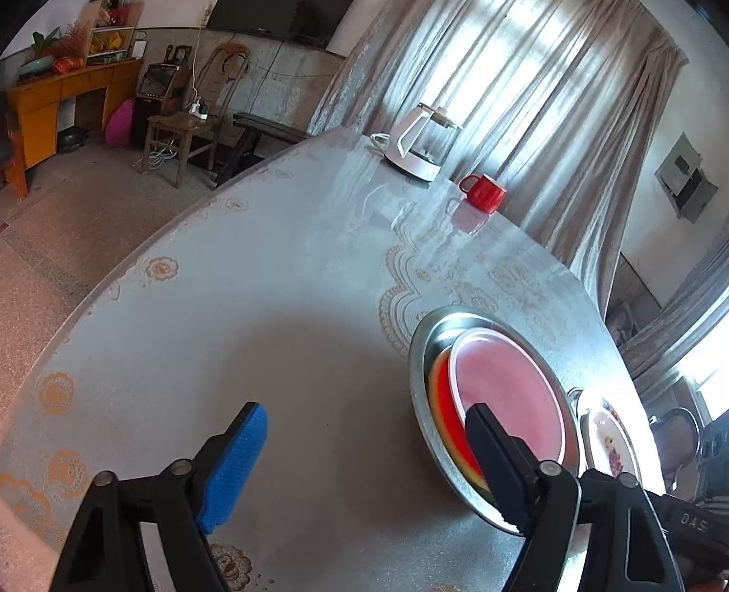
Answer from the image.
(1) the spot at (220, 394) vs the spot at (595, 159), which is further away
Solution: The spot at (595, 159).
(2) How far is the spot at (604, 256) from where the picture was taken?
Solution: 63.8 in.
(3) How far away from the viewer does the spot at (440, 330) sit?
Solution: 7.5 in.
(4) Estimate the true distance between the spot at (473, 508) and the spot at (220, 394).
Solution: 5.6 in.
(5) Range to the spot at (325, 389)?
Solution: 7.2 in.
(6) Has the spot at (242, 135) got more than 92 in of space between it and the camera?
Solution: No.
